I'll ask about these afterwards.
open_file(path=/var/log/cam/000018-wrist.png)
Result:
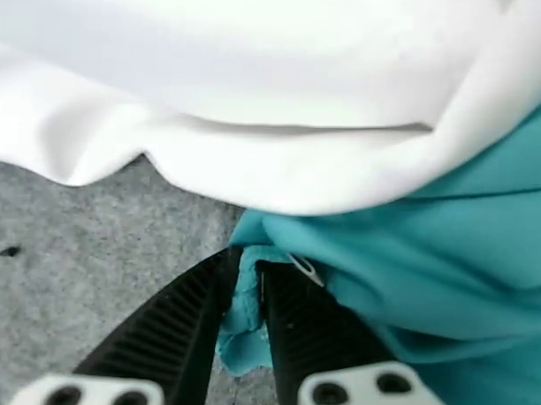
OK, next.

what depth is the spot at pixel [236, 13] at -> Approx. 4.1 in
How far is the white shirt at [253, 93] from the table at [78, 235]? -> Approx. 2.7 in
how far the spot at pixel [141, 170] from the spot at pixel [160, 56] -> Approx. 1.3 in
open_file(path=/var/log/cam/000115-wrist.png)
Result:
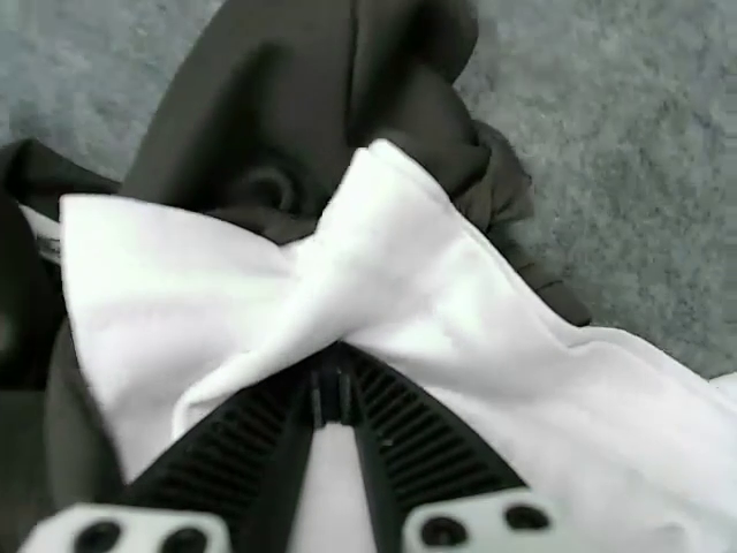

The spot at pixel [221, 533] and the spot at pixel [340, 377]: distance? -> Approx. 1.9 in
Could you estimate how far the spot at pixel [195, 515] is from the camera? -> Approx. 2.9 in
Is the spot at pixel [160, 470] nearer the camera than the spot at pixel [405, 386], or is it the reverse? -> The spot at pixel [160, 470]
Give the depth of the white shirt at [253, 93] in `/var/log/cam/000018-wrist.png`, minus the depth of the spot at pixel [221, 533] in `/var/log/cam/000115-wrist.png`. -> 1.6 in
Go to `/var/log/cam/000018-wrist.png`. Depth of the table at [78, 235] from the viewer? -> Approx. 4.9 in
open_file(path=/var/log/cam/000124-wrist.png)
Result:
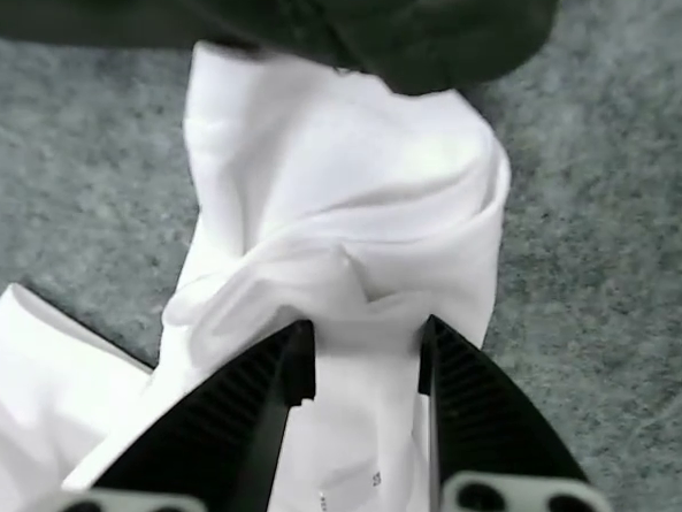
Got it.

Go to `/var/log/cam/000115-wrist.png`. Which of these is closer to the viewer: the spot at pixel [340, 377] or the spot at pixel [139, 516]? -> The spot at pixel [139, 516]
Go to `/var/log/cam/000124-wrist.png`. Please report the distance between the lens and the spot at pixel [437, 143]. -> Approx. 4.1 in
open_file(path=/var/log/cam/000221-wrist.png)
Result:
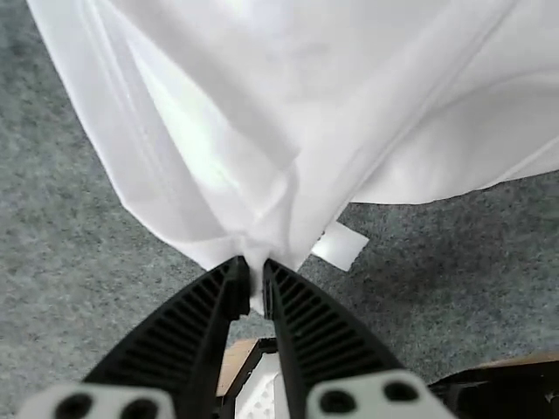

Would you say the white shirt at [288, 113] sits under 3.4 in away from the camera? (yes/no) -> No
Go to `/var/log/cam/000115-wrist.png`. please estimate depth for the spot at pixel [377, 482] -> Approx. 3.3 in
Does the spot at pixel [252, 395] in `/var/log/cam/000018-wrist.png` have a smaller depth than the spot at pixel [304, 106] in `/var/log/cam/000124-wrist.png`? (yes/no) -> No
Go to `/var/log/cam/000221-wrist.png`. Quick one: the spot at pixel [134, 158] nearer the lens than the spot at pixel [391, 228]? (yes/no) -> Yes
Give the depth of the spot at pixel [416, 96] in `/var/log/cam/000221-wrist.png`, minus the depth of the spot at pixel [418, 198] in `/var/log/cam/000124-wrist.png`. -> 1.7 in
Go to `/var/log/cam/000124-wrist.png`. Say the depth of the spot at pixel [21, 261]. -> Approx. 5.1 in
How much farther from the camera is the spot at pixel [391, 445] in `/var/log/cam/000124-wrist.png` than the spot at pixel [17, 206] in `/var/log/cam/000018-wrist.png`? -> 1.0 in
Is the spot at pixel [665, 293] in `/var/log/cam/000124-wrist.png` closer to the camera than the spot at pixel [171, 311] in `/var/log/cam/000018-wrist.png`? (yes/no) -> No
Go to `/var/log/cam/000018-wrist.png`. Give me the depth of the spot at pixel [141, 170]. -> Approx. 4.7 in
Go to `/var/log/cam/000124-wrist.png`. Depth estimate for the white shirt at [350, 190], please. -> Approx. 4.3 in
